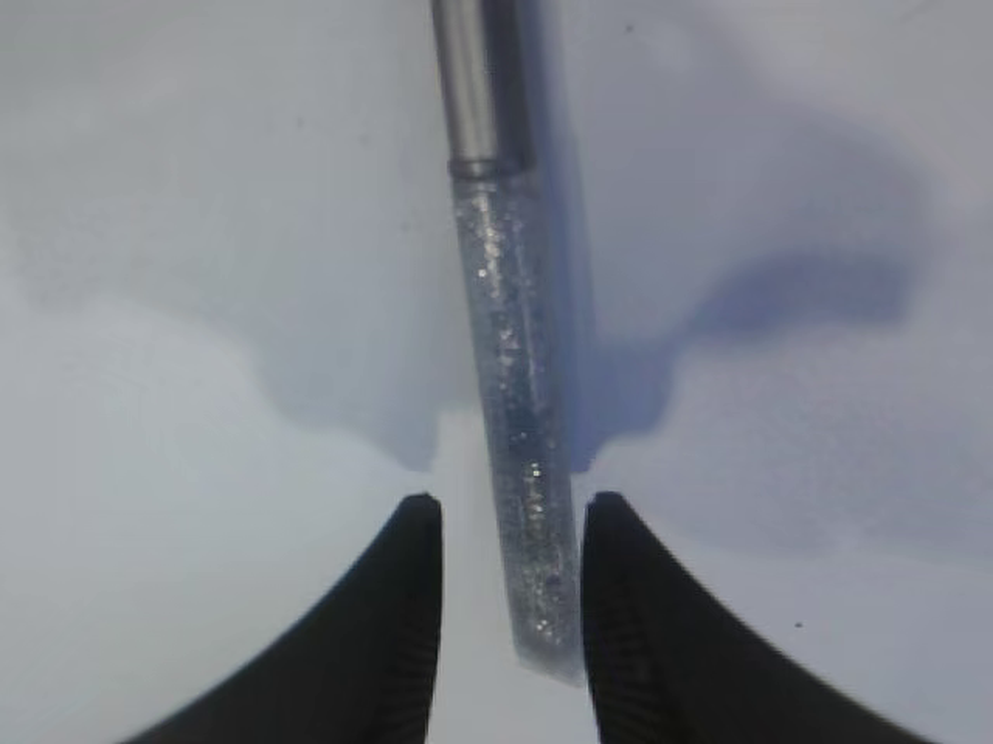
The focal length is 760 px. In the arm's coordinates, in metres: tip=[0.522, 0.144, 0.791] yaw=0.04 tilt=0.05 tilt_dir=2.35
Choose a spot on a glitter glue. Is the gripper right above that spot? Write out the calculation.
Glitter glue: at (520, 467)
Going straight down, the gripper lands at: (513, 501)
Gap right in the image ~ 0.001 m
Gap up in the image ~ 0.007 m
Image right, in the arm's axes = (cos(yaw), sin(yaw)) = (cos(0.04), sin(0.04)) = (0.999, 0.040)
Image up, in the arm's axes = (-sin(yaw), cos(yaw)) = (-0.040, 0.999)
Move = gap right * image right + gap up * image up = 0.001 * (0.999, 0.040) + 0.007 * (-0.040, 0.999) = (0.001, 0.007) m
New position = tip + move = (0.522, 0.144) + (0.001, 0.007) = (0.523, 0.151) m
Length of the move = sqrt(0.001**2 + 0.007**2) = 0.007 m
Lined up (within 0.02 m)? 0.007 < 0.02, so yes
